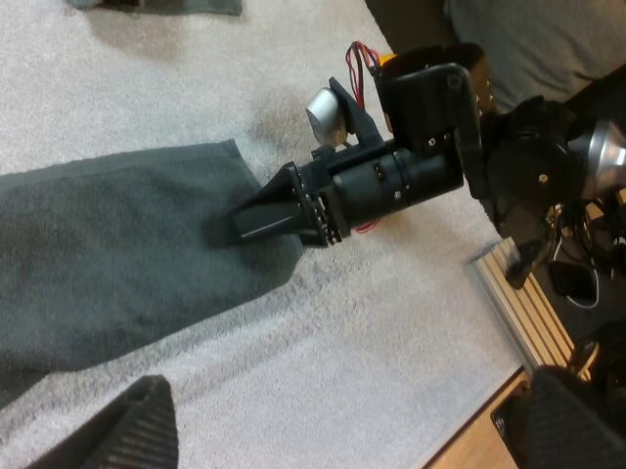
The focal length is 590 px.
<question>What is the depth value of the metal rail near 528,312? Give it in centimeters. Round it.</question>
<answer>67 centimeters</answer>
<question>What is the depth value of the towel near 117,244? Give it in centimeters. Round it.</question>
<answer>43 centimeters</answer>
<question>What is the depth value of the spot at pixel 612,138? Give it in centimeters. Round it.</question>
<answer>35 centimeters</answer>
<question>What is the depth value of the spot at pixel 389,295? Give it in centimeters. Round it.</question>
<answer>58 centimeters</answer>
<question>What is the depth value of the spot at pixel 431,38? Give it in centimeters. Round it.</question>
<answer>119 centimeters</answer>
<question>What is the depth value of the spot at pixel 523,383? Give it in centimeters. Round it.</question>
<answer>65 centimeters</answer>
